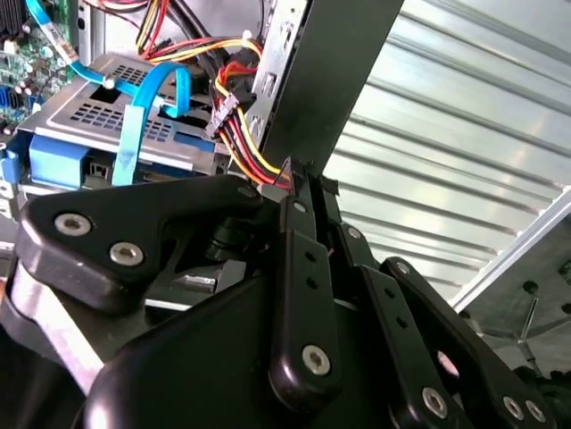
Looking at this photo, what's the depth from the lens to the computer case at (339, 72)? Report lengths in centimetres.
16.1 centimetres
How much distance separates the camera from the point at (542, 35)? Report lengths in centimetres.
32.4 centimetres
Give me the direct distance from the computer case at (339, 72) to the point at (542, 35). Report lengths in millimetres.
287 millimetres
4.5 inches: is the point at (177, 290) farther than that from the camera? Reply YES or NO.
YES
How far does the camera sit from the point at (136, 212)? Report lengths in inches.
3.2 inches
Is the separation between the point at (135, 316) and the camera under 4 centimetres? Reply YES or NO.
NO
